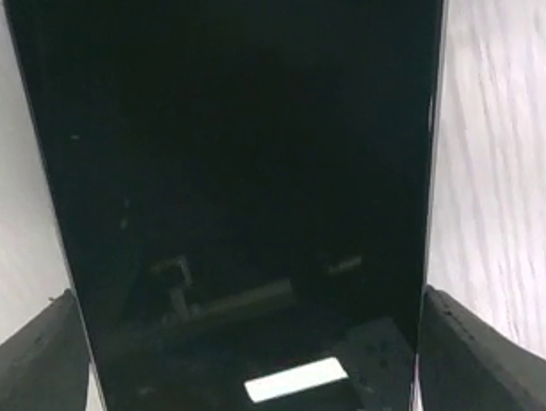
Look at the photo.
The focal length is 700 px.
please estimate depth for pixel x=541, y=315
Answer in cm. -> 17.2 cm.
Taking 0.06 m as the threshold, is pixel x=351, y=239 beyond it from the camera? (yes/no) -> Yes.
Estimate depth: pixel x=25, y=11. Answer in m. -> 0.109 m.
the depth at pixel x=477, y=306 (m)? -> 0.171 m.
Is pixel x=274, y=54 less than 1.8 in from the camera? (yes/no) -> No.
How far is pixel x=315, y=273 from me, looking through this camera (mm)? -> 133 mm.
